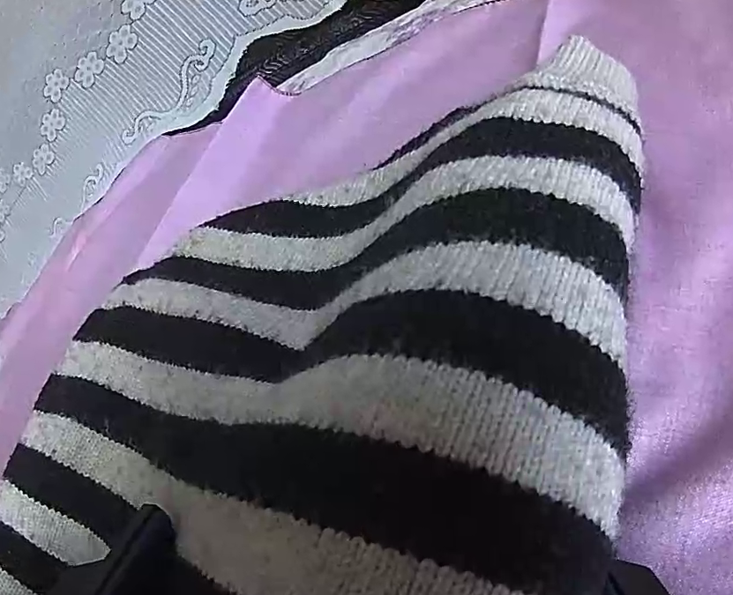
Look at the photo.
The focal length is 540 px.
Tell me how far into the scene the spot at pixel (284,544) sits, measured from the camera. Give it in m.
0.079 metres or so.
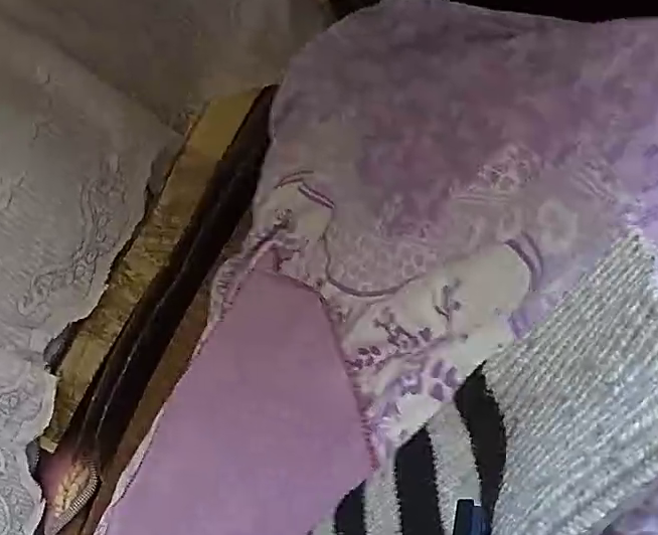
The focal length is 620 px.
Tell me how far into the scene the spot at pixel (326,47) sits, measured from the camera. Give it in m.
0.385 metres or so.
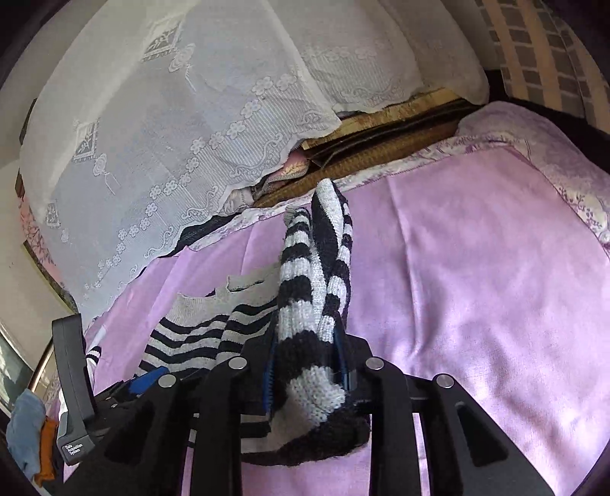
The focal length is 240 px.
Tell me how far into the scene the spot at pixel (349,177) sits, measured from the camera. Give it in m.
0.422 metres or so.
